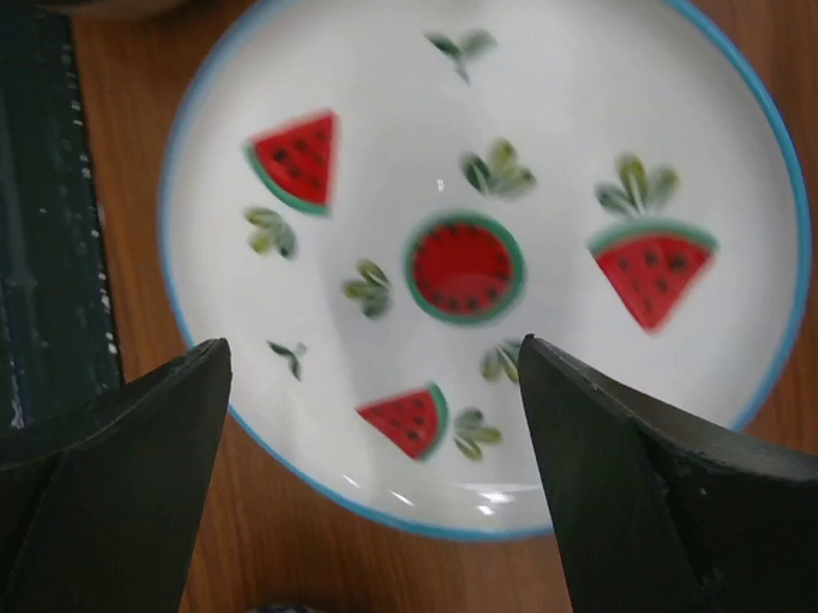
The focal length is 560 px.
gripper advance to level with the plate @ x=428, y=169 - 6.2 cm.
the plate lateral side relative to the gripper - Right.
